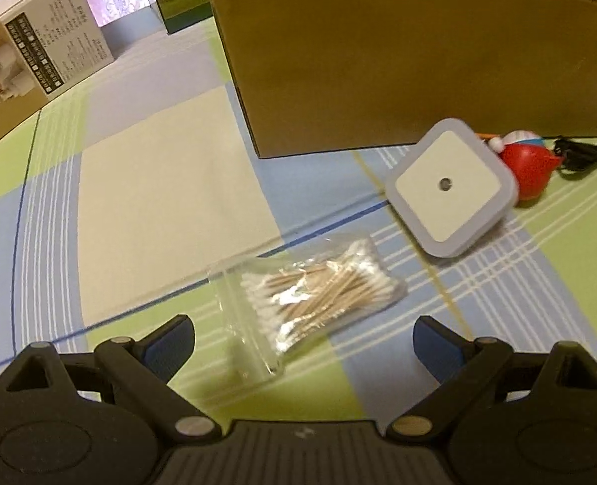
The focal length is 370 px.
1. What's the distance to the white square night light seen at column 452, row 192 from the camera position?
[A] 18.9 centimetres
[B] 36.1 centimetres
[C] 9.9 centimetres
A
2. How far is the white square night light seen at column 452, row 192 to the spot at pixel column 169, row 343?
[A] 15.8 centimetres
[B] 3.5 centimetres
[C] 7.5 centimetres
A
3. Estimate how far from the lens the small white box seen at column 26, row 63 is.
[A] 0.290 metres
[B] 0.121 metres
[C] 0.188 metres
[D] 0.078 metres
A
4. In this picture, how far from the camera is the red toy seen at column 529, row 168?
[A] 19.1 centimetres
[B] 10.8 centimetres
A
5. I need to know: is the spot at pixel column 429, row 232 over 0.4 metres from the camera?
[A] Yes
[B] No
B
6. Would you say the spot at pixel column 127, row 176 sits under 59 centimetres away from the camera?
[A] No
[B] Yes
B
